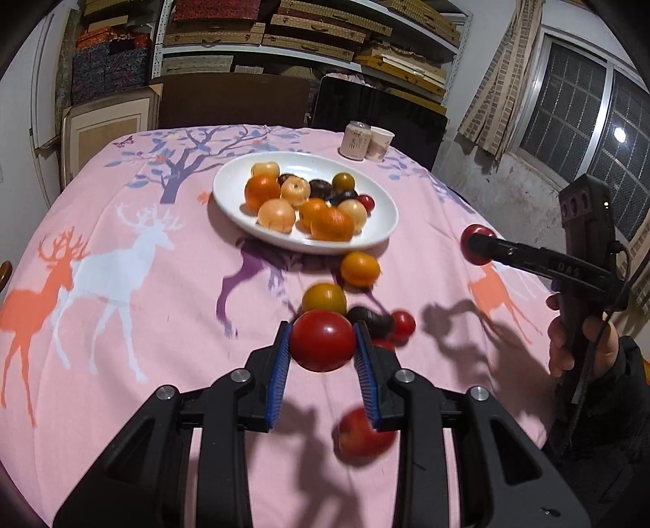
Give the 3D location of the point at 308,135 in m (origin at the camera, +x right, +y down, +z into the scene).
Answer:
(-0.038, -0.372, 0.630)

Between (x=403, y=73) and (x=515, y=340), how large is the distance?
163.7 cm

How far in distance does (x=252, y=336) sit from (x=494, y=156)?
1775 mm

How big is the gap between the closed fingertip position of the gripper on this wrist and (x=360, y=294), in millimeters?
133

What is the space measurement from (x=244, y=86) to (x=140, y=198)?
1158 millimetres

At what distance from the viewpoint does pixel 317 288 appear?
0.205 metres

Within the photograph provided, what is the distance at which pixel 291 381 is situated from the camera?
17.3cm

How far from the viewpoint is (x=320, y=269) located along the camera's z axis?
0.269 meters

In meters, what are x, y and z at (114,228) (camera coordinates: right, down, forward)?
(-0.246, -0.047, 0.219)

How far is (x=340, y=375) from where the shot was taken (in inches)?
7.31

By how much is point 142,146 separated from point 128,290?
43.5cm

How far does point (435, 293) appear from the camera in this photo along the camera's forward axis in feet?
0.924

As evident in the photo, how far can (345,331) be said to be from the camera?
0.106 m

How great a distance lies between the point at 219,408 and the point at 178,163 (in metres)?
0.451

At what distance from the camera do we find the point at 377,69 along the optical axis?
3.705 ft

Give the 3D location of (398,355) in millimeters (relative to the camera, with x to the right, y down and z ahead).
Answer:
(70, 80, 210)

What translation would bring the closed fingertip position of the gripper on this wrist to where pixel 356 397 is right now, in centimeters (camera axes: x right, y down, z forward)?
(2.7, 6.5, 4.3)

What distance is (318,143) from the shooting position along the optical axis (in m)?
0.601

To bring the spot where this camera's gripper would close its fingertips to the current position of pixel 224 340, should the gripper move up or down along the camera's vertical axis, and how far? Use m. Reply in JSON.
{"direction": "down", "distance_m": 0.023}

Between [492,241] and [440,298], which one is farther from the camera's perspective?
[440,298]

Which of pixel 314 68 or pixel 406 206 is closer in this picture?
pixel 406 206

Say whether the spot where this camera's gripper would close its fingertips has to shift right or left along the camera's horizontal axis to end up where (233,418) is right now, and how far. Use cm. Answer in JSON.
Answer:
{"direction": "left", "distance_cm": 2.4}

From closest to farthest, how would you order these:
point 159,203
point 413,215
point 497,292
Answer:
point 159,203
point 497,292
point 413,215

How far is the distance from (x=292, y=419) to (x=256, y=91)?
144.3 centimetres

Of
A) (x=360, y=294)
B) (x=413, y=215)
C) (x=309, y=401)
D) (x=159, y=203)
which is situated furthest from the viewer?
(x=413, y=215)

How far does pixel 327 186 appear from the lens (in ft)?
1.153

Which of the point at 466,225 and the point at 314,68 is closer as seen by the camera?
the point at 466,225
